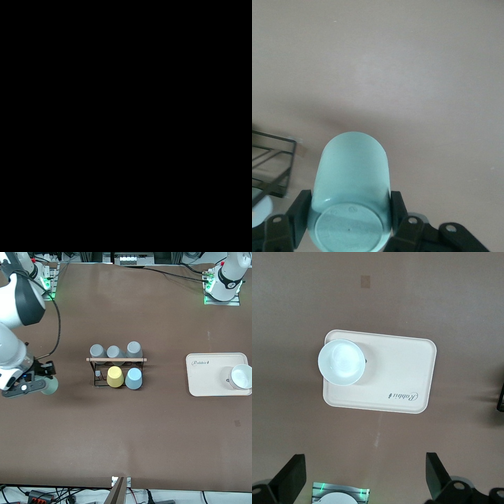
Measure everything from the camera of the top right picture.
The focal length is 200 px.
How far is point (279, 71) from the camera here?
1.306 feet

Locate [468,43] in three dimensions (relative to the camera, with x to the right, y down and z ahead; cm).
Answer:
(17.6, -16.2, 40.7)

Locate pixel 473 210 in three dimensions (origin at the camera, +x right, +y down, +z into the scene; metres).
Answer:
(0.216, 0.191, 0.469)

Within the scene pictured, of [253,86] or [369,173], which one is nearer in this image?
[369,173]

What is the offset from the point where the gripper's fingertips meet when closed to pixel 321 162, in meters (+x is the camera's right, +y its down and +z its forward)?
(-0.032, -0.027, 0.025)

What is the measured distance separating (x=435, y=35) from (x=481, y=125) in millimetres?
206

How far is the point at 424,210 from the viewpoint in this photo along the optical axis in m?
0.463

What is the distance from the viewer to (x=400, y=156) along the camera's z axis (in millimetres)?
440

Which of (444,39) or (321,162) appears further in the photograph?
(444,39)

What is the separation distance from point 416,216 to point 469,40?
395 mm

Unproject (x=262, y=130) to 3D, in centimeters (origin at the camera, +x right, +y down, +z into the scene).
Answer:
(-24.5, 1.1, 41.6)

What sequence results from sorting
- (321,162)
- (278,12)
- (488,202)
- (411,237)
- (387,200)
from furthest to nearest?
1. (488,202)
2. (278,12)
3. (321,162)
4. (387,200)
5. (411,237)

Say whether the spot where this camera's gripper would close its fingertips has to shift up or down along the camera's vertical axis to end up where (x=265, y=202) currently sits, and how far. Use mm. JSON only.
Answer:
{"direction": "down", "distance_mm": 78}

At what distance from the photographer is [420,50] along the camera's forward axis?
405mm

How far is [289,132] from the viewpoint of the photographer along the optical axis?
0.420 m

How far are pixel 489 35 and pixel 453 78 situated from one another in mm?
104

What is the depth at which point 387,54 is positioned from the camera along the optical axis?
40.3cm

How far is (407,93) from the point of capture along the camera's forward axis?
1.370 ft

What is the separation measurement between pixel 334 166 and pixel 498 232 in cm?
49.5

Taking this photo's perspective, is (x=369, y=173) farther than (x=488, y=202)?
No

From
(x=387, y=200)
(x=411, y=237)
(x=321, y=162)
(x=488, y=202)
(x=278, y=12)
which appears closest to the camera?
(x=411, y=237)

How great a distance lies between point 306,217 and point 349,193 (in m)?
0.036

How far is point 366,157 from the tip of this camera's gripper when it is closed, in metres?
0.037

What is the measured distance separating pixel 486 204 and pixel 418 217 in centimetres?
43.1

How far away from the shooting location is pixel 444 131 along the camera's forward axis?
0.435 meters

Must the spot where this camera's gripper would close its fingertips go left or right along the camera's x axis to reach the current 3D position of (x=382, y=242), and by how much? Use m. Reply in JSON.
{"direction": "right", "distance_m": 0.024}

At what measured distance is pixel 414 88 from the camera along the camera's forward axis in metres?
0.417
